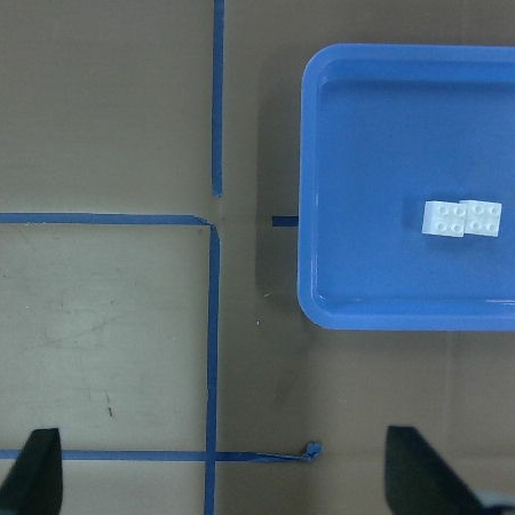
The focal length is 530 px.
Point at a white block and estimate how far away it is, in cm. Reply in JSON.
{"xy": [442, 216], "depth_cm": 50.5}
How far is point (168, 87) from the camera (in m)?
0.52
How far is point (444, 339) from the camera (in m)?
0.53
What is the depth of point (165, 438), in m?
0.53
